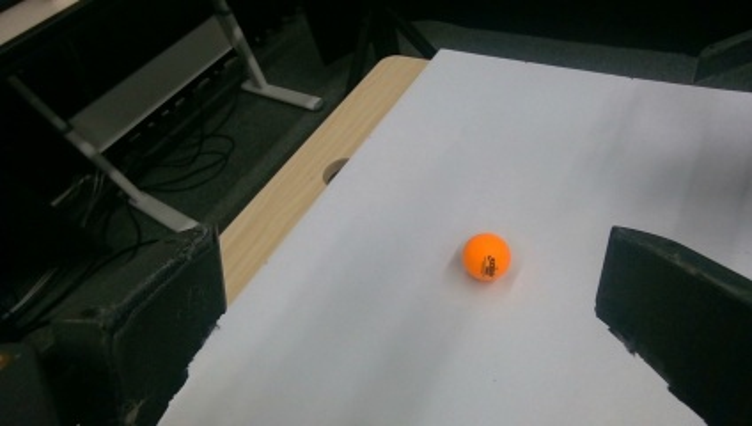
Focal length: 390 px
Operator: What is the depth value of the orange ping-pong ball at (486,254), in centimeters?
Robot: Maybe 31.7 centimeters.
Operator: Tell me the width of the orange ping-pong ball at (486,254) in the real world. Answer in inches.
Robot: 1.5 inches or so.
